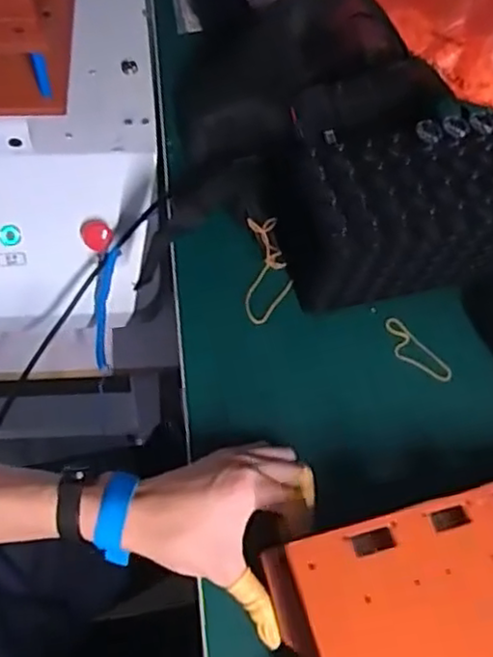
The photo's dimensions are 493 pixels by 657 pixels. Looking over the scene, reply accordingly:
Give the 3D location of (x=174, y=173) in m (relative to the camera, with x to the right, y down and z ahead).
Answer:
(-0.069, -0.149, 0.625)

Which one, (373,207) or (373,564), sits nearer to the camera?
(373,564)

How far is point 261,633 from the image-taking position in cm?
46.3

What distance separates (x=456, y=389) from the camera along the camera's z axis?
569 millimetres

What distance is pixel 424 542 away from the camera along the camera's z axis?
44.6 cm

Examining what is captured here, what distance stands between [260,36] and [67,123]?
0.212 meters

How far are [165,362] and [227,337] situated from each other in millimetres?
205

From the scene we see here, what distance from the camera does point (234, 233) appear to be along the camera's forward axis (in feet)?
1.932

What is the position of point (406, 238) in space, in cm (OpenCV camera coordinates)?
(12.0, -6.9, 51.0)

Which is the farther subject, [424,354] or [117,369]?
[117,369]

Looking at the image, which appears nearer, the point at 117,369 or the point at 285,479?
the point at 285,479

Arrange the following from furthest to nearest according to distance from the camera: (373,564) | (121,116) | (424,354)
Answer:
1. (121,116)
2. (424,354)
3. (373,564)

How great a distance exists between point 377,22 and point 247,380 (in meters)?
0.371

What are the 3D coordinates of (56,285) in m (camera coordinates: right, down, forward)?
(-0.196, -0.045, 0.679)

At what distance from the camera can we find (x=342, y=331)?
0.589 meters

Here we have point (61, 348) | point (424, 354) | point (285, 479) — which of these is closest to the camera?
point (285, 479)

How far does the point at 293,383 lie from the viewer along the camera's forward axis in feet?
1.907

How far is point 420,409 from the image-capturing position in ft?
1.852

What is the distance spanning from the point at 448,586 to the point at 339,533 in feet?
0.245

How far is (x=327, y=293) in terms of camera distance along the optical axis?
1.872 ft

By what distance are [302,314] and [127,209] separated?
20.7cm

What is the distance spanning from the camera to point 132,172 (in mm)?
645

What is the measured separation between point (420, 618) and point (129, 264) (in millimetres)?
413
